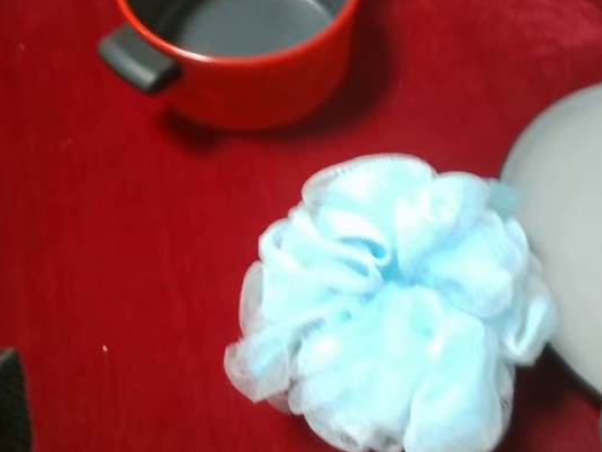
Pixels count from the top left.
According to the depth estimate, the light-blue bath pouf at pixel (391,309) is 0.29 m from the camera.
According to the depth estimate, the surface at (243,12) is 0.49 m from the camera.
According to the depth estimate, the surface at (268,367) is 0.30 m from the camera.
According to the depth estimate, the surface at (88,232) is 0.41 m from the camera.
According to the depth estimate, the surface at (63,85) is 0.46 m from the camera.
